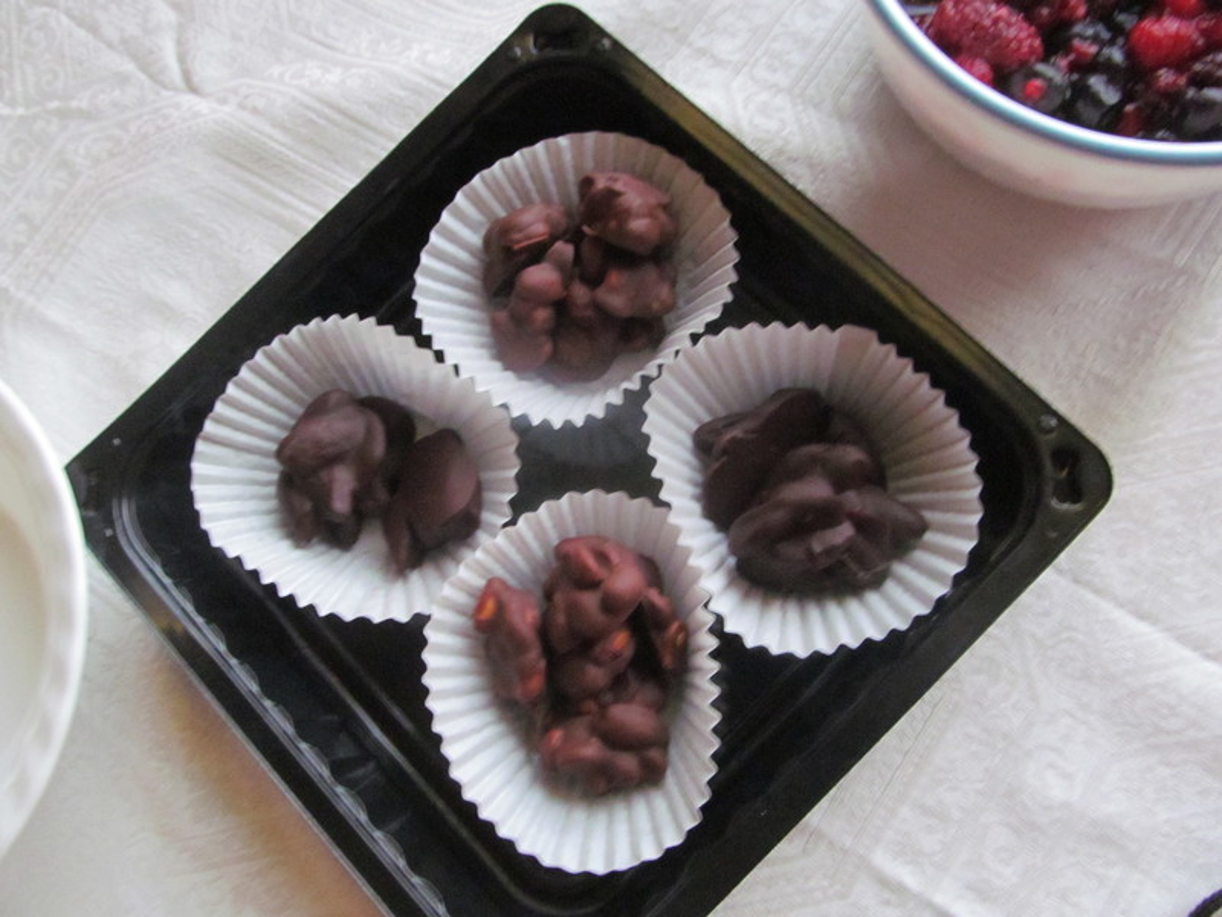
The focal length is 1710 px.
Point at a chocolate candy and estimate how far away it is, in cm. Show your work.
Position in the image: (590, 662)
Endpoints: (565, 540), (617, 787)
Size in the image = sqrt((617 - 565)^2 + (787 - 540)^2) = 252 px
Actual size ≈ 4.7 cm
Depth = focal length * actual size / size in the image = 1710 * 4.7 / 252 = 31.9 cm
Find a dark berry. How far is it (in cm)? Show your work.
Position in the image: (1082, 35)
Endpoints: (1048, 40), (1114, 31)
Size in the image = sqrt((1114 - 1048)^2 + (40 - 31)^2) = 67 px
Actual size ≈ 1.2 cm
Depth = focal length * actual size / size in the image = 1710 * 1.2 / 67 = 30.6 cm
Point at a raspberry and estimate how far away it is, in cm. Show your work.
Position in the image: (1164, 42)
Endpoints: (1129, 45), (1204, 40)
Size in the image = sqrt((1204 - 1129)^2 + (45 - 40)^2) = 75 px
Actual size ≈ 1.4 cm
Depth = focal length * actual size / size in the image = 1710 * 1.4 / 75 = 31.9 cm
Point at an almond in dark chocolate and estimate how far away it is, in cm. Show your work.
Position in the image: (804, 500)
Endpoints: (703, 427), (889, 564)
Size in the image = sqrt((889 - 703)^2 + (564 - 427)^2) = 231 px
Actual size ≈ 4.3 cm
Depth = focal length * actual size / size in the image = 1710 * 4.3 / 231 = 31.8 cm
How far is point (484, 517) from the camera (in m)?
0.34
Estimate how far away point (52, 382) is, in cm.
36.8
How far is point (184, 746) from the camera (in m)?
0.35
